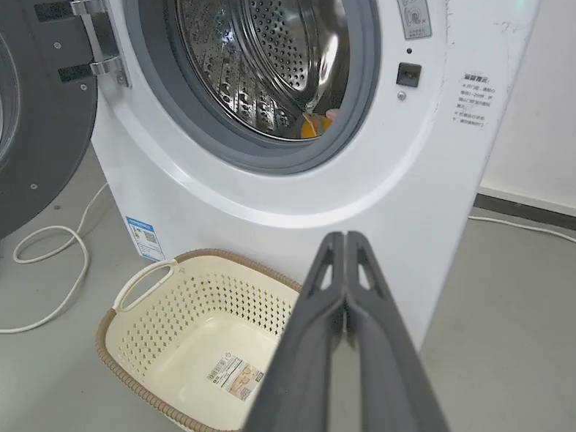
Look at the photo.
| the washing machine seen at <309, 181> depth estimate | 493 millimetres. |
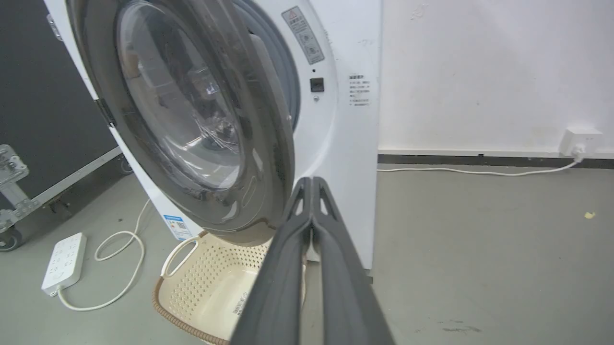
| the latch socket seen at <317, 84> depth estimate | 379 millimetres. |
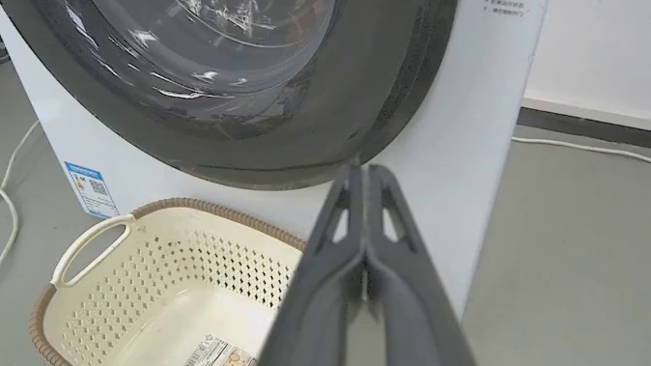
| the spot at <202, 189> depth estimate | 628 millimetres. |
